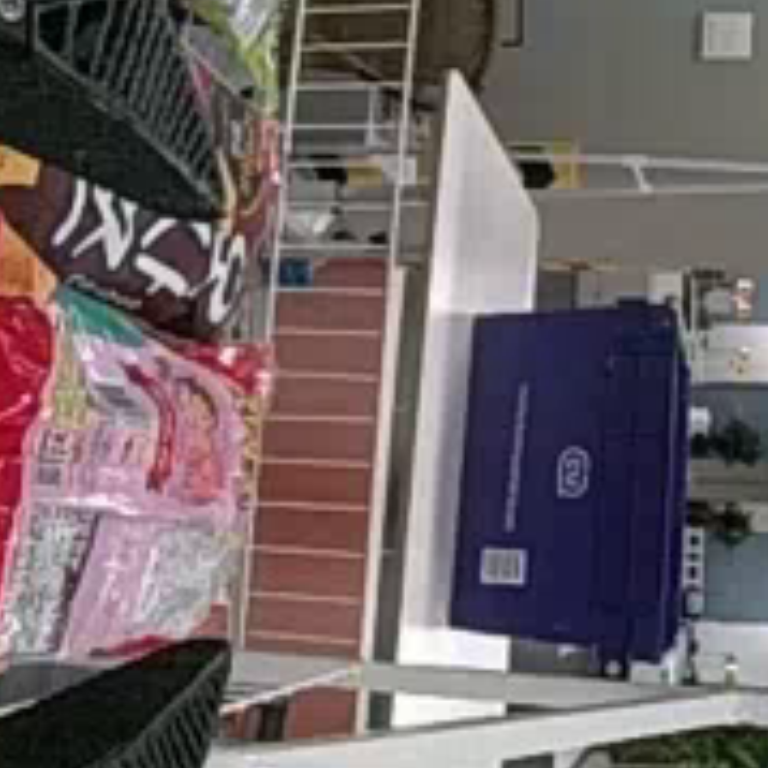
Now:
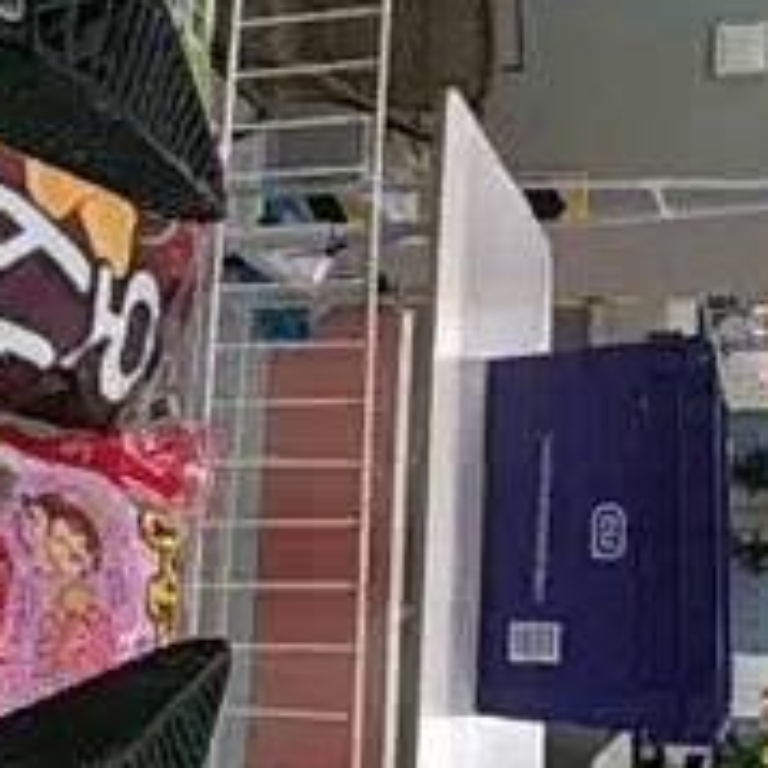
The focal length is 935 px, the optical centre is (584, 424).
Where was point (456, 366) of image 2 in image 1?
[447, 320]
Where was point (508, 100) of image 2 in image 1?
[507, 73]
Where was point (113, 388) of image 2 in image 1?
[216, 314]
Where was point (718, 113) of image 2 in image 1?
[704, 93]
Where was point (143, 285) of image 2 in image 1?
[239, 244]
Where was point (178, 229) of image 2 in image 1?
[258, 202]
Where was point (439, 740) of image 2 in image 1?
[418, 643]
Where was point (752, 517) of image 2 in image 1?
[727, 488]
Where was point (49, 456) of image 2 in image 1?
[183, 355]
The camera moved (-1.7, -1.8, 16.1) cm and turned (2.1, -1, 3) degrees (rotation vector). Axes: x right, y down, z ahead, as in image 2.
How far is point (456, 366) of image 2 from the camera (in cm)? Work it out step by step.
Match in image 1: (447, 320)
Lens distortion: small
Without the rotation = (447, 320) rotated by (-2.1, 1, -3) degrees = (460, 362)
Shift in x = 460 - 456 = 4 px, too small to triangulate
Depth by eye ~ 124.6 cm
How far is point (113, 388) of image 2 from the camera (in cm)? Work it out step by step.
Match in image 1: (216, 314)
Lens distortion: small
Without the rotation = (216, 314) rotated by (-2.1, 1, -3) degrees = (232, 368)
Shift in x = 232 - 113 = 119 px
Pixels from centre = 232 - 584 = -352 px
Depth = (focal length * move right - pixels from centre * move ahead) / shift = (935 * (-1.7) - (-352) * 16.1) / 119 = (-1589.5 - (-5667.2)) / 119 = 4077.7 / 119 = 34.3 cm
